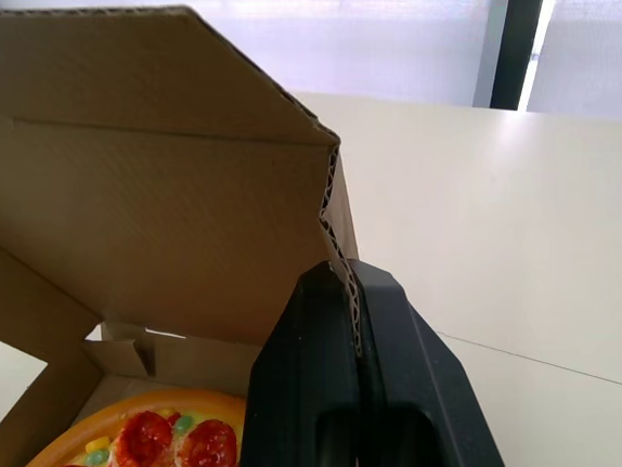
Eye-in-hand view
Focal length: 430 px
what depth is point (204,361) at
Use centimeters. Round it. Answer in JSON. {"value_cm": 25}
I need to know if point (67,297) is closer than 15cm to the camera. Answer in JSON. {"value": false}
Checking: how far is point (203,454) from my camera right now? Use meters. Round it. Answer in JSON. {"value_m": 0.22}
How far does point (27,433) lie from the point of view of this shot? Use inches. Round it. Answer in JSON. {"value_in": 9}
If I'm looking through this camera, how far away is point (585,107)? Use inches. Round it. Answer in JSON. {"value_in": 30}
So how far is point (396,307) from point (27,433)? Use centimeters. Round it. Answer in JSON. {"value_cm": 26}
